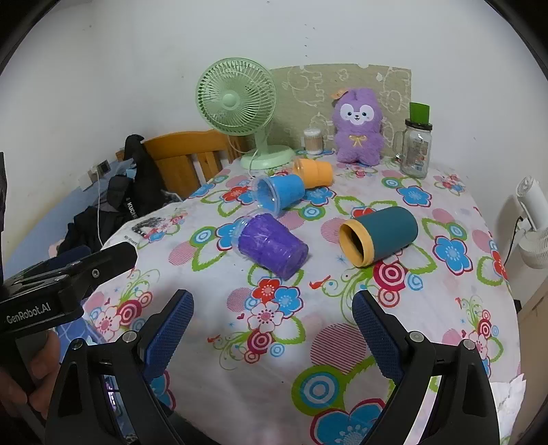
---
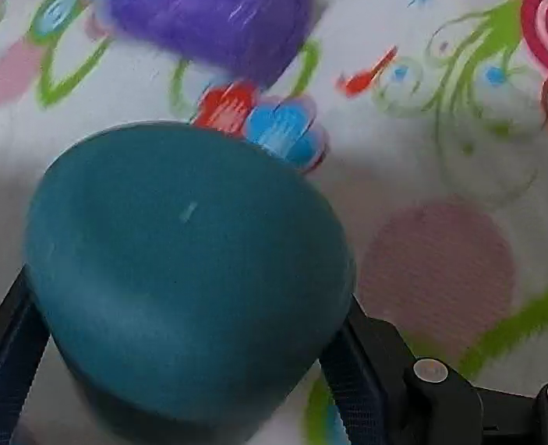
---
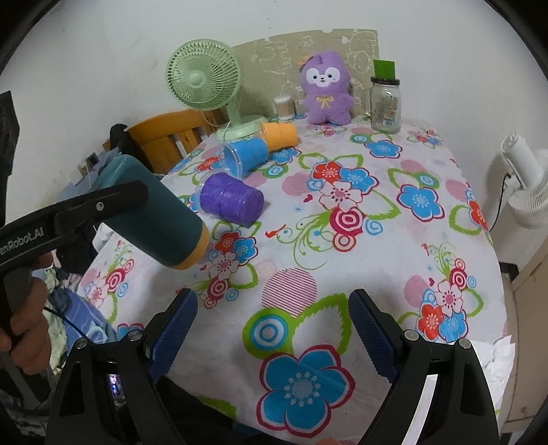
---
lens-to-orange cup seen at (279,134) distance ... 16 inches
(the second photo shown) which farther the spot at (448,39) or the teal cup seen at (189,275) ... The spot at (448,39)
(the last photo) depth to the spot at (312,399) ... 5 inches
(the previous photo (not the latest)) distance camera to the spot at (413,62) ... 8 inches
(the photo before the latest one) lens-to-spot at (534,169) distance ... 6 inches
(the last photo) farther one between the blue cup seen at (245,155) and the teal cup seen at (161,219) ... The blue cup
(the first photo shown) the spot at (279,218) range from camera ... 15 inches
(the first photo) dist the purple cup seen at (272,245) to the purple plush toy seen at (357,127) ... 16 inches
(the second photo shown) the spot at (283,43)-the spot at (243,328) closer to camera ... The spot at (243,328)
